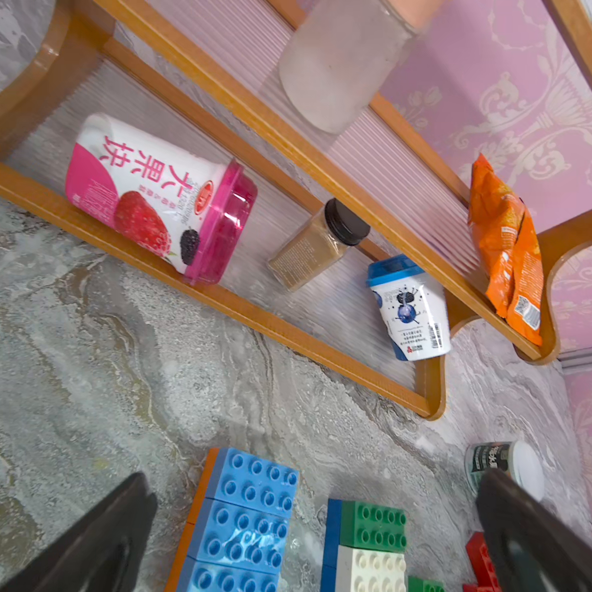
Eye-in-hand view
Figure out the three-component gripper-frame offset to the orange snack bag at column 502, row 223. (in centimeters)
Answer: Right: 16.4 centimeters, up: 0.6 centimeters, forward: 23.0 centimeters
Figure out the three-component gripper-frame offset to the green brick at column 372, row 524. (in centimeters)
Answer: Right: 4.9 centimeters, down: 21.5 centimeters, forward: 11.8 centimeters
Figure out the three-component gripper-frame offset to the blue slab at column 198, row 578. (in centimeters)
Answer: Left: 7.1 centimeters, down: 14.6 centimeters, forward: 4.7 centimeters
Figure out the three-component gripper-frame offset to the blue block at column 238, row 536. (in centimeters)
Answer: Left: 5.3 centimeters, down: 15.2 centimeters, forward: 7.2 centimeters
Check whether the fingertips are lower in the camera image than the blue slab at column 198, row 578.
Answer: No
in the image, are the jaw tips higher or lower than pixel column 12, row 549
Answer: Higher
